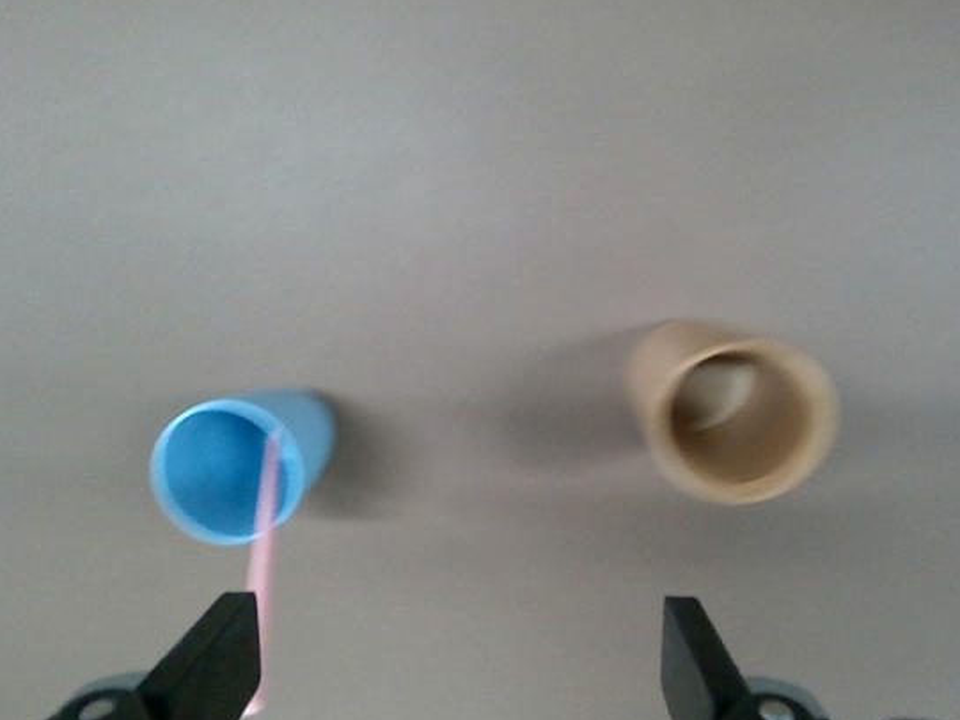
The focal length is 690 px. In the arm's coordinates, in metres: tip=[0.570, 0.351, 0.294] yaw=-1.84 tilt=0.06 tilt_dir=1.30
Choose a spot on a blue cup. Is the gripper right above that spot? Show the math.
Blue cup: pixel (208, 456)
Where the gripper would land: (520, 400)
Offset right in the picture ≈ -0.190 m
Offset up in the picture ≈ -0.025 m
Picture right, in the arm's axes = (cos(yaw), sin(yaw)) = (cos(-1.84), sin(-1.84)) = (-0.266, -0.964)
Picture up, in the arm's axes = (-sin(yaw), cos(yaw)) = (0.964, -0.266)
Move = offset right × picture right + offset up × picture up = -0.190 × (-0.266, -0.964) + (-0.025) × (0.964, -0.266) = (0.026, 0.190) m
Target = tip + move = (0.570, 0.351) + (0.026, 0.190) = (0.596, 0.541) m
Distance to move = √(0.026² + 0.190²) = 0.192 m
Lined up (within 0.02 m)? 0.192 ≥ 0.02, so no
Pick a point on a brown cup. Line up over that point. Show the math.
Brown cup: pixel (735, 408)
Where the gripper would land: (520, 400)
Offset right in the picture ≈ 0.139 m
Offset up in the picture ≈ -0.005 m
Picture right, in the arm's axes = (cos(yaw), sin(yaw)) = (cos(-1.84), sin(-1.84)) = (-0.266, -0.964)
Picture up, in the arm's axes = (-sin(yaw), cos(yaw)) = (0.964, -0.266)
Move = offset right × picture right + offset up × picture up = 0.139 × (-0.266, -0.964) + (-0.005) × (0.964, -0.266) = (-0.042, -0.133) m
Target = tip + move = (0.570, 0.351) + (-0.042, -0.133) = (0.528, 0.218) m
Distance to move = √((-0.042)² + (-0.133)²) = 0.139 m
Lined up to begin with (within 0.02 m)? 0.139 ≥ 0.02, so no
